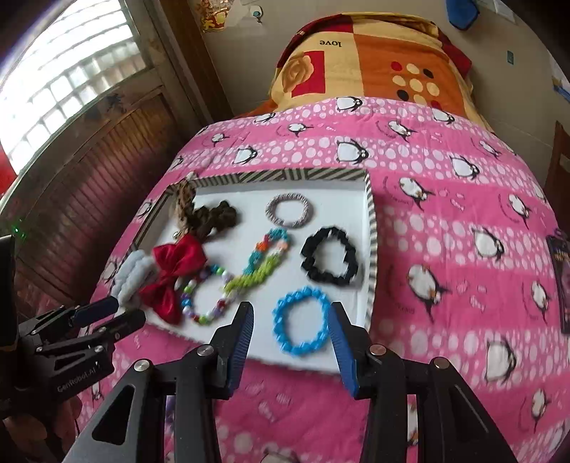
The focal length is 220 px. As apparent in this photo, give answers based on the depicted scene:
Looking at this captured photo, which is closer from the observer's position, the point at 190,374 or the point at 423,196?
the point at 190,374

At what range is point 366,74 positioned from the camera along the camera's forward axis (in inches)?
13.46

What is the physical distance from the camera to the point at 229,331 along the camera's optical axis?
0.09 metres

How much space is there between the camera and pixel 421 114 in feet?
0.96

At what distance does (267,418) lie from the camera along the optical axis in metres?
0.15

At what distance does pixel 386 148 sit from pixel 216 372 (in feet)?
1.18

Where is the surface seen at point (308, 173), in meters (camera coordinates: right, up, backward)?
(0.028, 0.102, -0.269)

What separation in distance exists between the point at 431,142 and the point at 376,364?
37.0 centimetres

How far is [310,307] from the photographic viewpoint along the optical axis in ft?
0.66

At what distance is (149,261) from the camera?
25.3cm

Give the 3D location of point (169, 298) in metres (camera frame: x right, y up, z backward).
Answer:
(-0.136, -0.054, -0.227)

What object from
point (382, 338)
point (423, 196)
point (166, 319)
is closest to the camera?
point (382, 338)

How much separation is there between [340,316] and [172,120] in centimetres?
72.8

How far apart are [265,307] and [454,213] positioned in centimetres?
26.0

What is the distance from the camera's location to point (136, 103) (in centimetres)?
38.4

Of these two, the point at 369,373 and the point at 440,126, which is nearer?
the point at 369,373

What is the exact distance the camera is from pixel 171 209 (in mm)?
343

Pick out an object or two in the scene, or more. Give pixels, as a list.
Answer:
- blue bead bracelet (281, 331)
